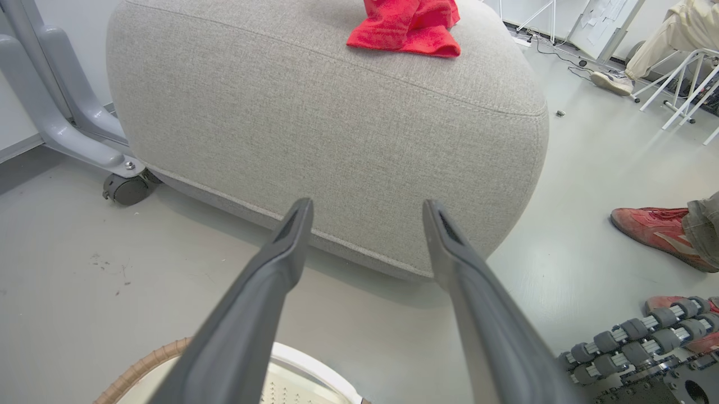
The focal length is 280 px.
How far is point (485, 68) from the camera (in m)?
0.269
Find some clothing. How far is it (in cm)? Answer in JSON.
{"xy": [407, 28], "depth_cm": 25.2}
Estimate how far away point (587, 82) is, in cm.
187.1
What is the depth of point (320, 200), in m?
0.321
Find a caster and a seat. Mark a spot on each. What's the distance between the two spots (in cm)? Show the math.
Caster: pixel (126, 188), depth ≈ 45.2 cm
Seat: pixel (314, 113), depth ≈ 26.6 cm
Offset in the image plane ≈ 35.8 cm
Depth offset = 45.2 - 26.6 = 18.6 cm
Total distance = sqrt(offset in the image plane^2 + depth offset^2) = sqrt(35.8^2 + 18.6^2) = 40.3 cm
